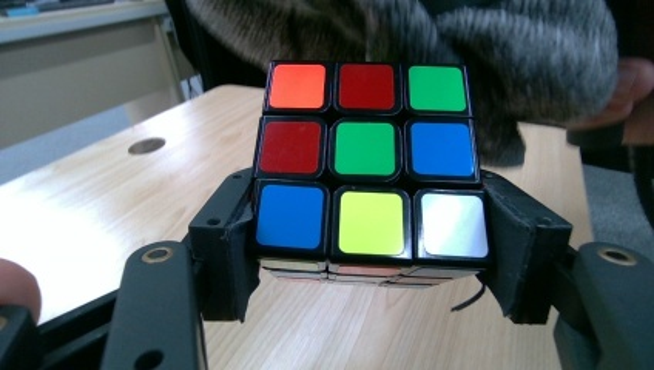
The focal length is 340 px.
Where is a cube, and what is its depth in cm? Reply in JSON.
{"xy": [369, 158], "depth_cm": 9.0}
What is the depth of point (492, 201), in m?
0.084
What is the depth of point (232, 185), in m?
0.093
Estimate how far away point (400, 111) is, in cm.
9.3
